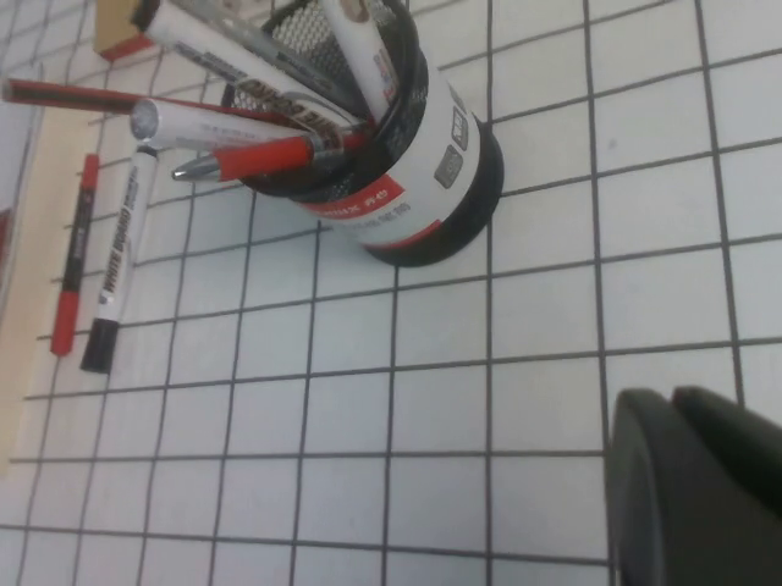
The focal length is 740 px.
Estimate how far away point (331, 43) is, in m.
0.32
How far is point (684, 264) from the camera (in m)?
0.29
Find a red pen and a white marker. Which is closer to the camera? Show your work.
Red pen: pixel (61, 347), depth ≈ 45.9 cm
White marker: pixel (357, 33), depth ≈ 26.1 cm
Depths: 26.1 < 45.9
Answer: white marker
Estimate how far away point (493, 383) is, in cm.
31.5
